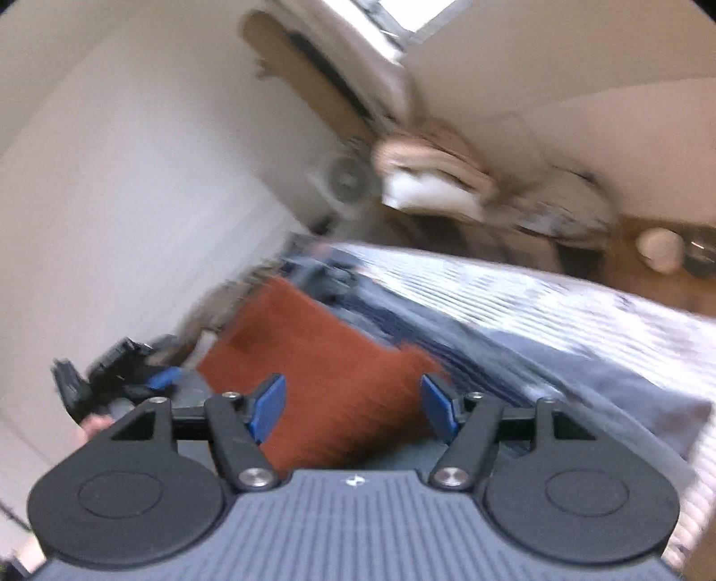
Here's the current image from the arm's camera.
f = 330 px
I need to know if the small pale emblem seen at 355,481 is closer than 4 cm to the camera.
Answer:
no
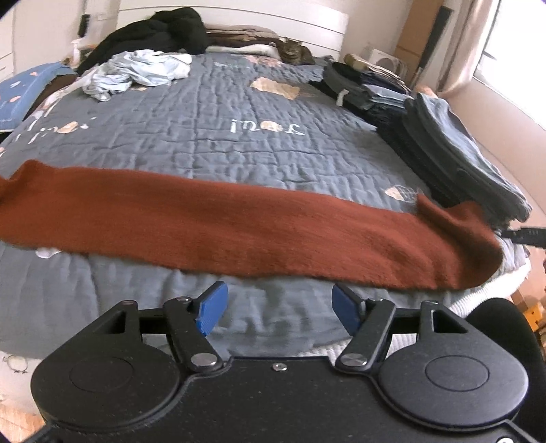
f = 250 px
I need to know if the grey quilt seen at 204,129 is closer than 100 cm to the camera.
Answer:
yes
